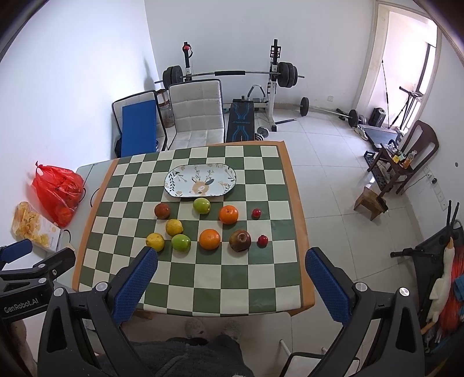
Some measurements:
Is the horizontal gap from the lemon at <155, 241> to the left edge bigger than half the image width? Return JSON.
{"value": "no"}
Does moving the lemon at <155, 241> to the image centre require increasing its x-coordinate? Return JSON.
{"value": "yes"}
